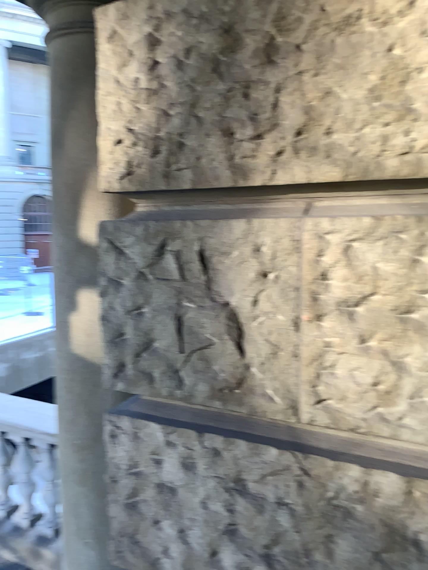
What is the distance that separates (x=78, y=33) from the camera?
1652 mm

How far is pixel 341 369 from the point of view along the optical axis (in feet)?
3.19

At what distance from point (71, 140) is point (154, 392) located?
40.0 inches

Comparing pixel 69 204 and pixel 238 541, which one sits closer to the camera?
pixel 238 541

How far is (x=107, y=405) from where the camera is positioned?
5.78 feet

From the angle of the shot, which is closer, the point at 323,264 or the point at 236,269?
the point at 323,264

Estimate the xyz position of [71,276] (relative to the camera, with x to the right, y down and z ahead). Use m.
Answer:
(-0.53, -0.01, 1.77)

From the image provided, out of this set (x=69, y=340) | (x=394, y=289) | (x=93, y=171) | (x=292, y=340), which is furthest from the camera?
(x=69, y=340)

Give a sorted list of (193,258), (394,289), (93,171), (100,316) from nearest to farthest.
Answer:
1. (394,289)
2. (193,258)
3. (100,316)
4. (93,171)

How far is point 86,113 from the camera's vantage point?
5.49ft

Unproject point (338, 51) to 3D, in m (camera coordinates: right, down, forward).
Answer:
(0.24, -0.44, 0.92)

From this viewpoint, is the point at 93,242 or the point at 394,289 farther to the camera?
the point at 93,242

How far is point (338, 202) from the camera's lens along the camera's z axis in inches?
38.6

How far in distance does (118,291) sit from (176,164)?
35cm

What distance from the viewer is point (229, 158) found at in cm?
104

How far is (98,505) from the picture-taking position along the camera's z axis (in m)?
1.84

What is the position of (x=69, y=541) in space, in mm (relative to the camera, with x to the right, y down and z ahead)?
(-575, 1049, 1887)

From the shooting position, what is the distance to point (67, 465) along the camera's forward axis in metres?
1.84

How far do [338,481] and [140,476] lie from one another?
519 millimetres

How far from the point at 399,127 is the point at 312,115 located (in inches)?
6.7

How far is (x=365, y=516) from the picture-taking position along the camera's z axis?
99 cm

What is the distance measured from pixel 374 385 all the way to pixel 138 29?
952 mm

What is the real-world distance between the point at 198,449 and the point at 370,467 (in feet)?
1.31
